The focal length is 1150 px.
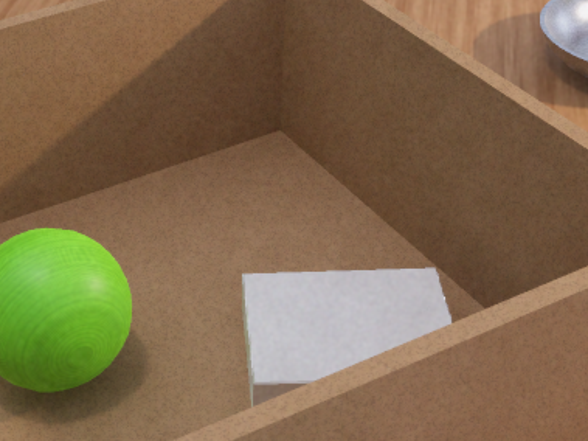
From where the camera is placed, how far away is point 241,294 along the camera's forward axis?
0.589 meters

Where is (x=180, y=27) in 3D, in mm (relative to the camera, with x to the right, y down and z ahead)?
(-62, -105, 627)

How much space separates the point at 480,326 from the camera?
404mm

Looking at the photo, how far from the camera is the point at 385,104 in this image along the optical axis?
60.7 centimetres

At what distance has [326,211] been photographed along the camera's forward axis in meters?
0.647

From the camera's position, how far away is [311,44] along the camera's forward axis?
65.0 centimetres

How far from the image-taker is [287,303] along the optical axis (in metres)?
0.552

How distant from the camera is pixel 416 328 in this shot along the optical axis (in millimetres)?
542

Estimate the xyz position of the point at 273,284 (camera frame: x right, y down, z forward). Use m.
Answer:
(-0.010, 0.031, 0.562)

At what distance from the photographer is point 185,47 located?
636mm

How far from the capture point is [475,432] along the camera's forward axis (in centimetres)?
43.7
